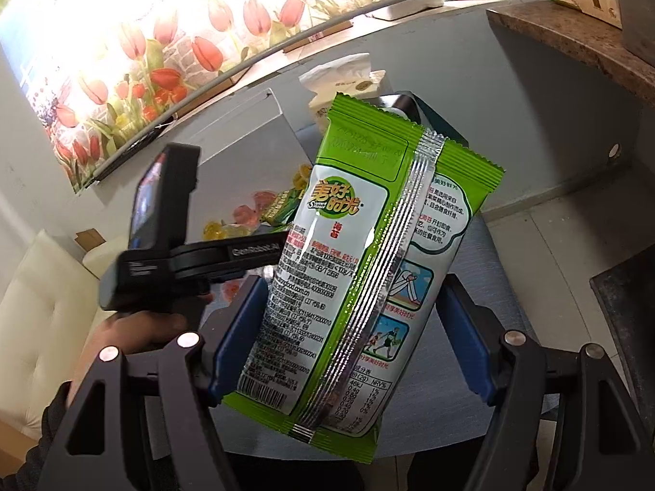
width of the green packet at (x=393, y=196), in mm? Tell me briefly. roughly 59 mm
